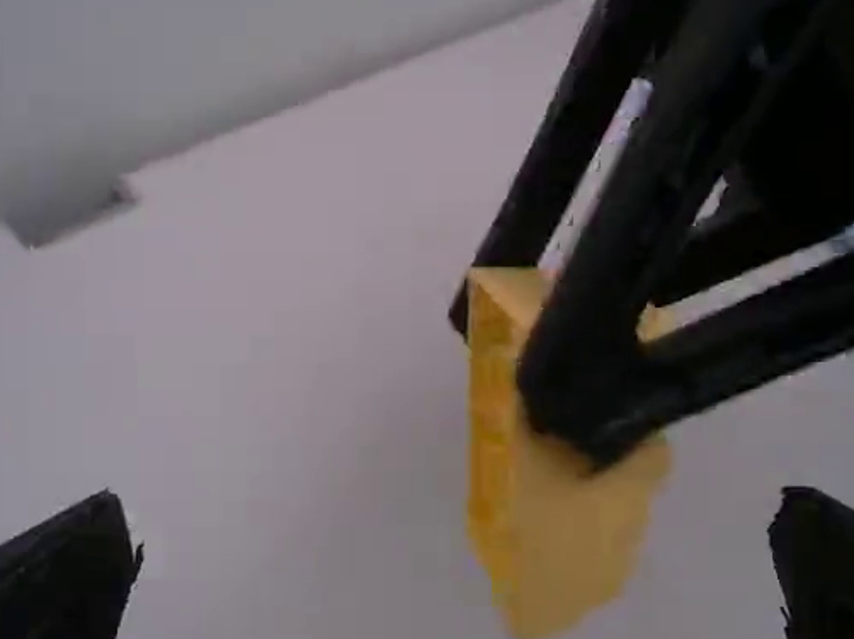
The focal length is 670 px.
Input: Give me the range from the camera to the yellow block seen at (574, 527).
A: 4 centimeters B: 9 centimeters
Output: B
